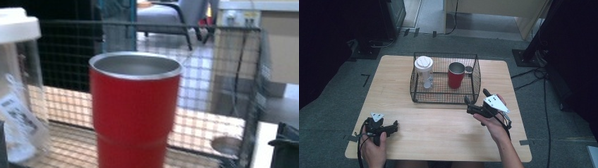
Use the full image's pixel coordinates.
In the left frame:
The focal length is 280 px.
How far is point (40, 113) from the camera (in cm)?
33.3
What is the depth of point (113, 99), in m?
0.230
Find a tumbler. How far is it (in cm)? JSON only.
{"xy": [133, 123], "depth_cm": 23.5}
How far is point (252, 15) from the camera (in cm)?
132.5
